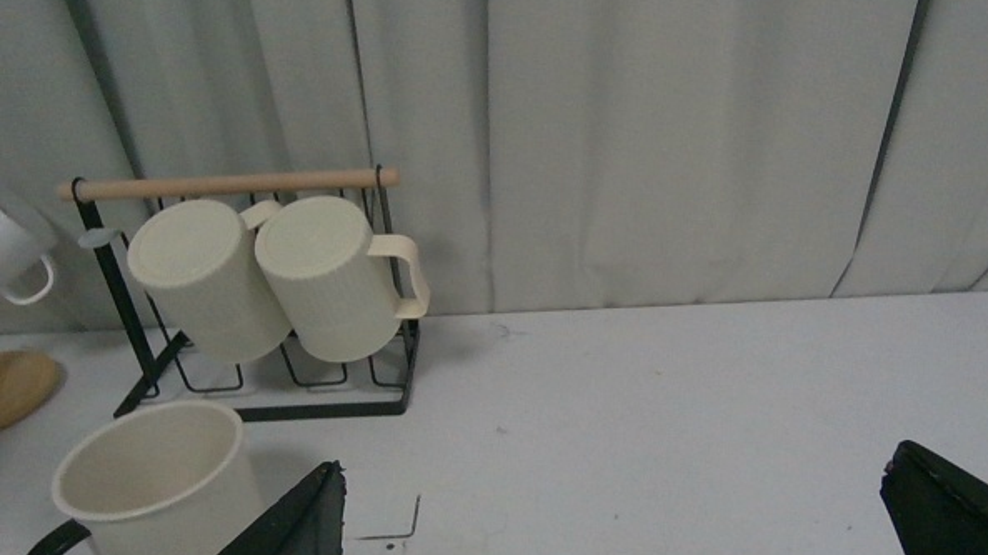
Left or right of the gripper: the cup at pixel (320, 254)?
left
Along the approach axis only, how far from the fingertips to the cup at pixel (320, 254)? Roughly is fine.
31 centimeters
